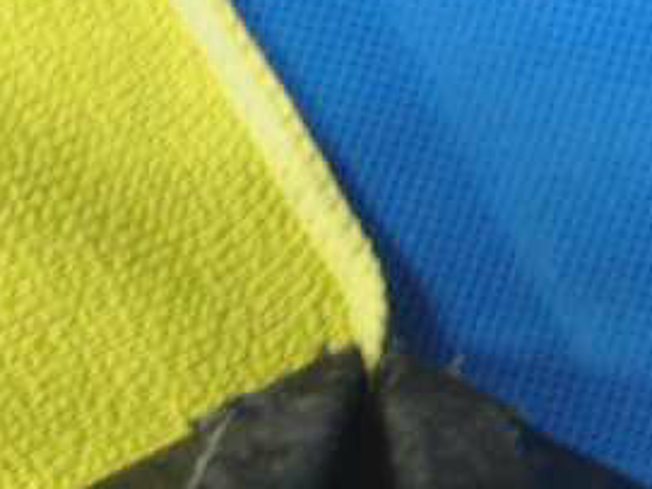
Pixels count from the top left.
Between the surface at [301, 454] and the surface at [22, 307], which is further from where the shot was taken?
The surface at [22, 307]
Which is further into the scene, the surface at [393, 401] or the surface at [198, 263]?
The surface at [198, 263]
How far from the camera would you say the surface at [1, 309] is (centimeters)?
~16.3cm
